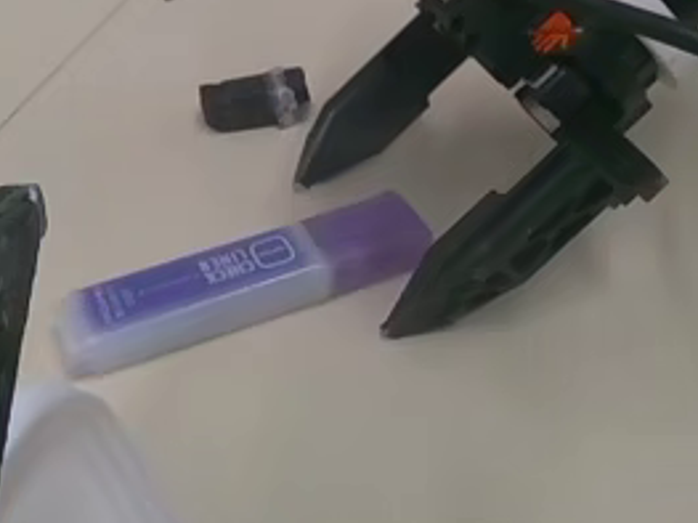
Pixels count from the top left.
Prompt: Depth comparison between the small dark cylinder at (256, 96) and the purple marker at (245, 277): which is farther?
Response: small dark cylinder

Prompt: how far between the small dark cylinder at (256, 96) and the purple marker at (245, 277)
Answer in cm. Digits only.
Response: 9.2

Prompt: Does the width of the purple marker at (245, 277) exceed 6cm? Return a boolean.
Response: False

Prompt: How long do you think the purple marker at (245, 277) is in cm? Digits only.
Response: 11.0

